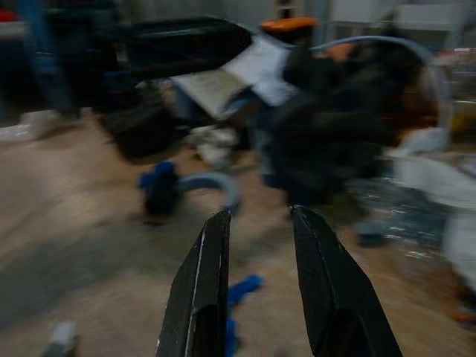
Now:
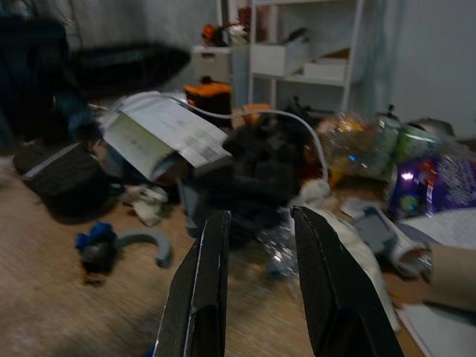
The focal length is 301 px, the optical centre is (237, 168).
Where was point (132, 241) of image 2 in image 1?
[196, 185]
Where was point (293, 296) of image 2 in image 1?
[397, 268]
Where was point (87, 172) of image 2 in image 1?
[153, 109]
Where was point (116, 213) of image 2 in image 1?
[181, 155]
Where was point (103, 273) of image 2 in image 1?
[165, 215]
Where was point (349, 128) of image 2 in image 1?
out of view
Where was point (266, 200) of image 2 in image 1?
[362, 144]
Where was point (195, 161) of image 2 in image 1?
[272, 100]
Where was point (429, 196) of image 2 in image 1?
out of view
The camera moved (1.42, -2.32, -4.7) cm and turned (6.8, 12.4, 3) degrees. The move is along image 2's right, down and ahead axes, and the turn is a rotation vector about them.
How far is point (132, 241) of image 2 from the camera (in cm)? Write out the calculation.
Same point in image 1: (196, 185)
Lens distortion: small
Corrected for the turn = (196, 185) rotated by (-6.8, -12.4, -3) degrees = (127, 227)
Parallax in y = 227 - 241 = -14 px
Pixels from centre = 227 - 168 = 59 px
Depth = (focal length * move down - pixels from centre * move ahead) / parallax = (301 * (-2.32) - 59 * (-4.7)) / (-14) = (-698.32 - (-277.3)) / (-14) = -421.02 / (-14) = 30.1 cm
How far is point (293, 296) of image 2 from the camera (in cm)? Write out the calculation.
Same point in image 1: (397, 268)
Lens distortion: small
Corrected for the turn = (397, 268) rotated by (-6.8, -12.4, -3) degrees = (331, 292)
Parallax in x = 331 - 293 = 38 px
Pixels from centre = 331 - 237 = 94 px
Depth = (focal length * move right - pixels from centre * move ahead) / parallax = (301 * 1.42 - 94 * (-4.7)) / 38 = (427.42 - (-441.8)) / 38 = 869.22 / 38 = 22.9 cm
